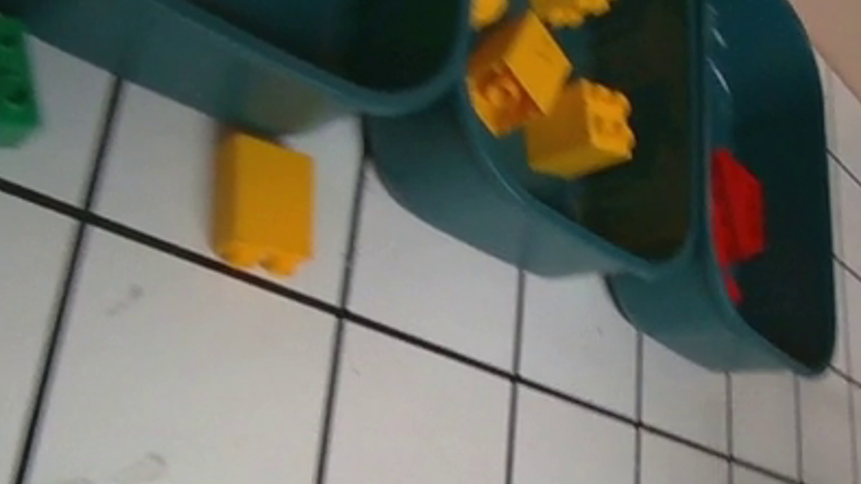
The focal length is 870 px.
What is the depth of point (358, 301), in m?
0.331
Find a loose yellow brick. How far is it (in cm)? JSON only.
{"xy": [262, 201], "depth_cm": 28.8}
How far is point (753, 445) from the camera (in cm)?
54.4
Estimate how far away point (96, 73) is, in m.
0.269
